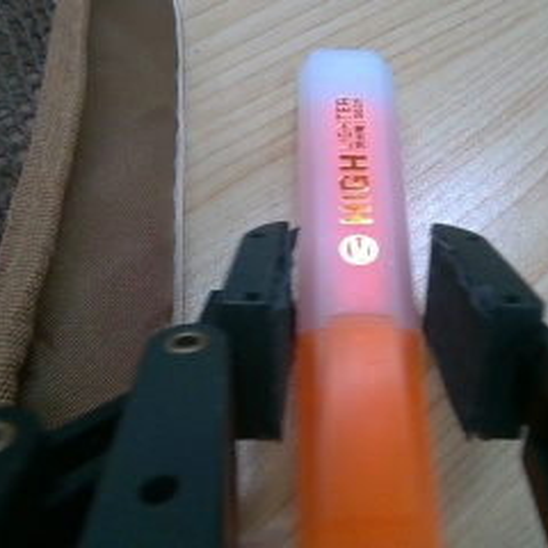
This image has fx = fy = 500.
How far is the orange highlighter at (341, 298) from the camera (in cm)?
9.2
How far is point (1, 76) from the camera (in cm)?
9.3
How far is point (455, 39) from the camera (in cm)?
15.7
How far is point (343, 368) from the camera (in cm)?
8.4
